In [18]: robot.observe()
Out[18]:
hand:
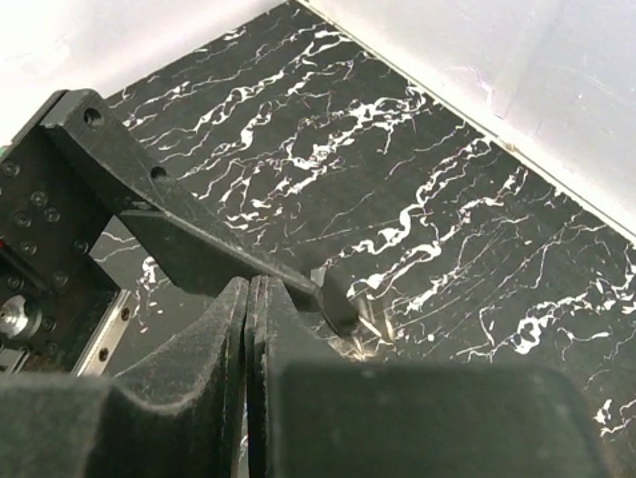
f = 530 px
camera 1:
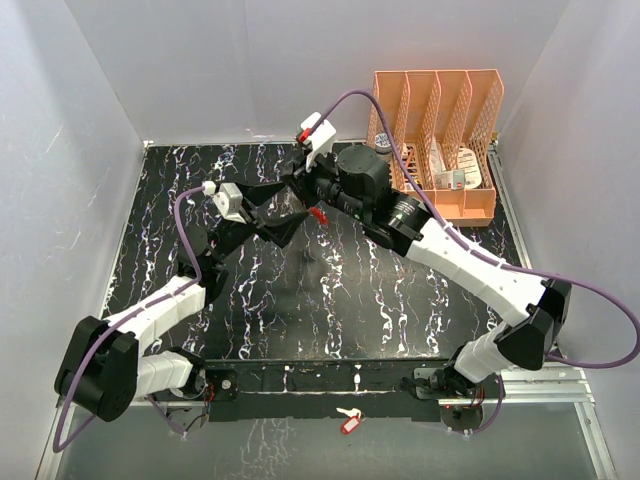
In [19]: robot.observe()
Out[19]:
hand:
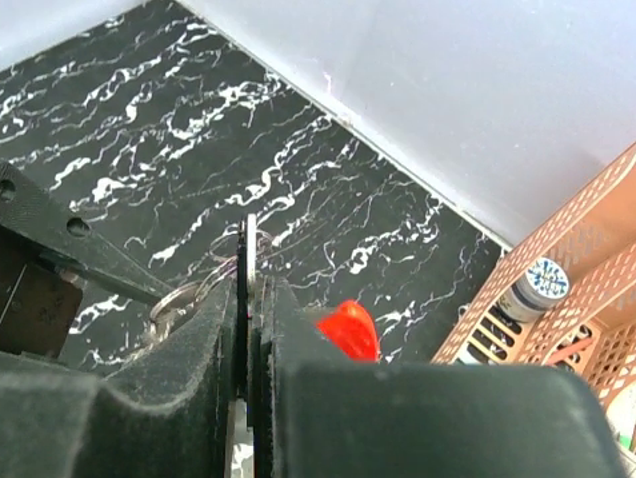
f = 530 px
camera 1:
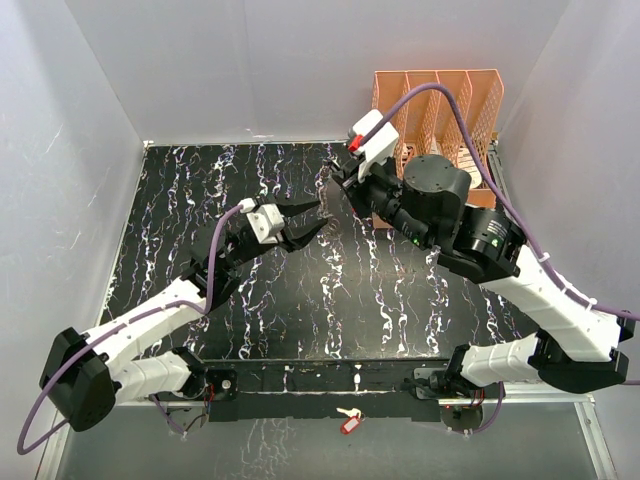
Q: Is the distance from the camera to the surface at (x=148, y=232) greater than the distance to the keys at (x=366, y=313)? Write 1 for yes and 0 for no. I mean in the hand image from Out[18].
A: 0
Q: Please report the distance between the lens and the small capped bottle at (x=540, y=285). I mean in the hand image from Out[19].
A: about 0.668 metres
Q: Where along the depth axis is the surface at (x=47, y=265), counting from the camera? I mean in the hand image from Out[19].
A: about 0.232 metres
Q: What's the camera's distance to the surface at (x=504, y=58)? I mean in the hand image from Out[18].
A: about 0.630 metres
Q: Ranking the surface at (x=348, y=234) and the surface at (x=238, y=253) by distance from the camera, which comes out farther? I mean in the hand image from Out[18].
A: the surface at (x=348, y=234)
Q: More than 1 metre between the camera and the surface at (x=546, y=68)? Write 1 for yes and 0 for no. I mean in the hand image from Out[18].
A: 0
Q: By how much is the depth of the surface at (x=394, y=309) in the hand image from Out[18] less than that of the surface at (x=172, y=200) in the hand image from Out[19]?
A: 0.136 metres
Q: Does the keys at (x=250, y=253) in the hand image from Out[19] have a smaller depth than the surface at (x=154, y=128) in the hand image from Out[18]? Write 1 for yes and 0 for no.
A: 1
